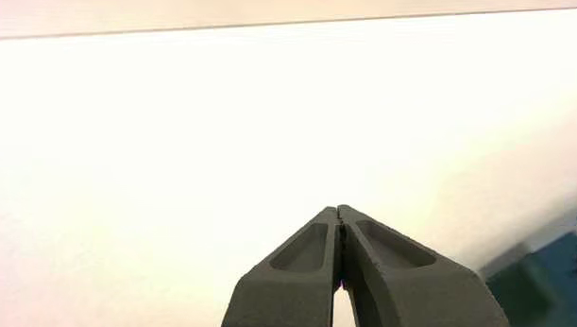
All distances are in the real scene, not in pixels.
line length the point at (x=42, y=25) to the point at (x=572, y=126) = 58.0 cm
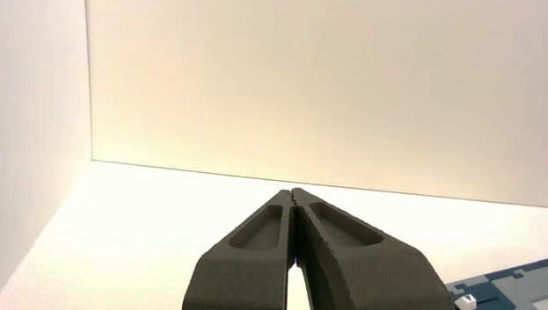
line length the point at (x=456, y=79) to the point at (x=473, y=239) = 27.5 cm
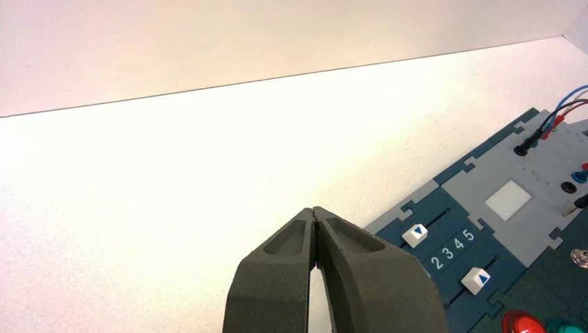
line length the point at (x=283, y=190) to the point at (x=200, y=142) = 13.6 cm
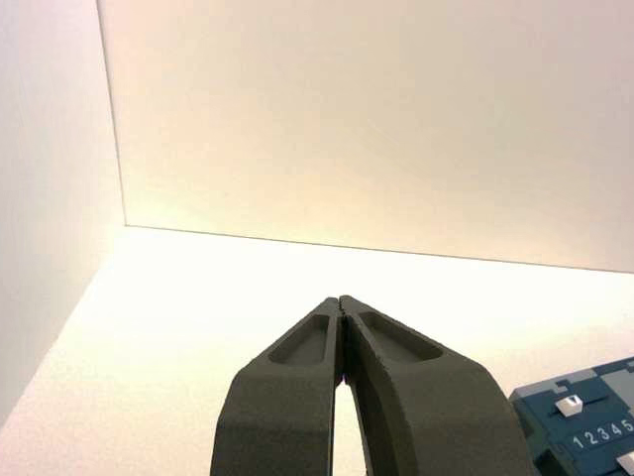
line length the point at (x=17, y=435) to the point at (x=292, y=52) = 50.2 cm
